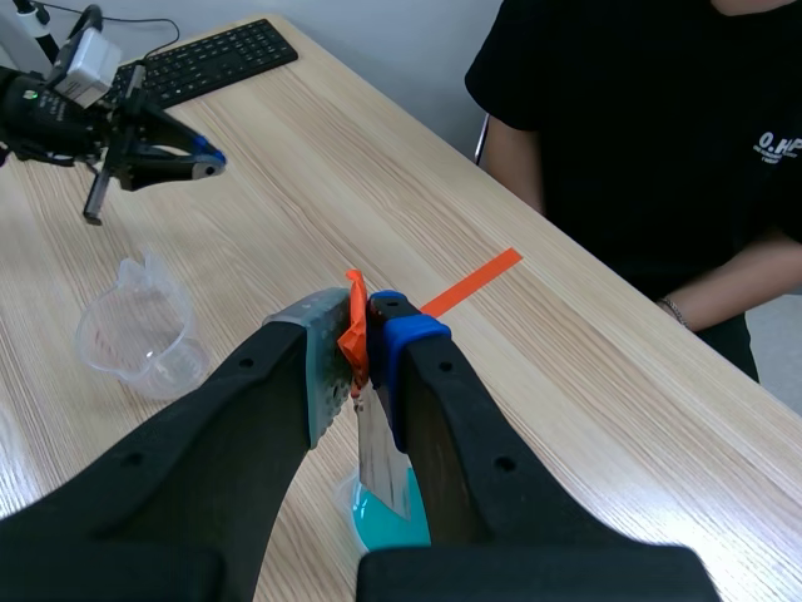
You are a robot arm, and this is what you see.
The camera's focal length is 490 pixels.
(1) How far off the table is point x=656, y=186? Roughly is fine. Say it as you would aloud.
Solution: three centimetres
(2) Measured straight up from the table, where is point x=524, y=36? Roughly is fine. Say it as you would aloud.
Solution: twelve centimetres
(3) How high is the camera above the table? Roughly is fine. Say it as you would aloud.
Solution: forty-four centimetres
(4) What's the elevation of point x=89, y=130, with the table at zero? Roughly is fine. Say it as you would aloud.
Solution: nineteen centimetres
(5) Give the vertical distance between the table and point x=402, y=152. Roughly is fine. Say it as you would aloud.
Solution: zero centimetres
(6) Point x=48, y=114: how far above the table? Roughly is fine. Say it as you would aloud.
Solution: twenty centimetres
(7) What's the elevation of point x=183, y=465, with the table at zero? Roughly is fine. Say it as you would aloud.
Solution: thirty-seven centimetres
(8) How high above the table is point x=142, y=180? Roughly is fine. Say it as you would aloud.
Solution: fifteen centimetres
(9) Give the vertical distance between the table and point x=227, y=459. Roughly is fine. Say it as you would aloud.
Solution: thirty-six centimetres
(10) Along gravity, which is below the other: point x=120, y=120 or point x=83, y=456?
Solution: point x=83, y=456
